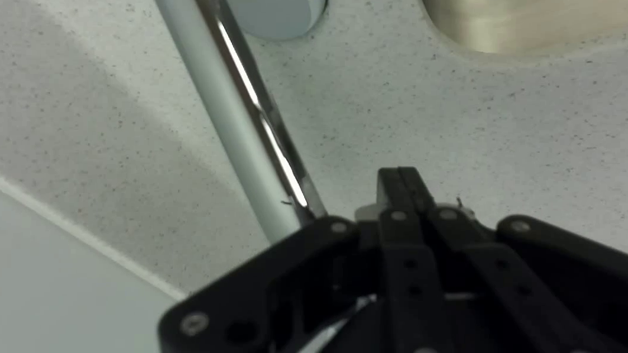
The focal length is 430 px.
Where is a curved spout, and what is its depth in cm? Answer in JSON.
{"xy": [212, 47], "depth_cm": 13.5}
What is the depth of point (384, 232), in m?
0.118
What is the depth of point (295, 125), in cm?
30.0
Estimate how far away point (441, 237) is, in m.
0.117
